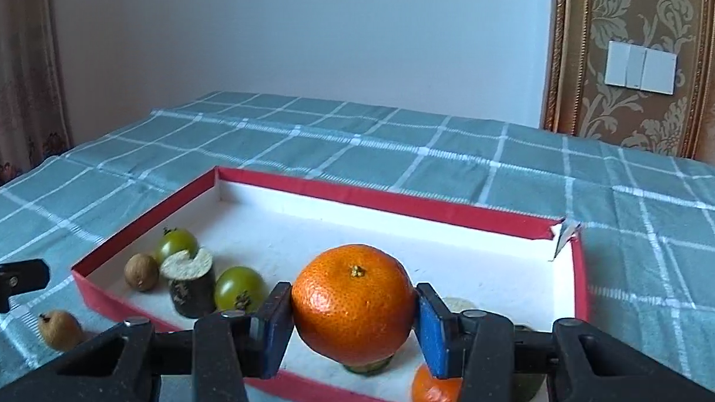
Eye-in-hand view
**Reading the image from left to right, which do you come to first, the orange near x=352, y=298 or the small brown fruit near x=62, y=333?**
the small brown fruit

**Tracing a straight line with your finger from the orange near x=352, y=298 toward the small brown fruit near x=62, y=333, do you move left or right?**
left

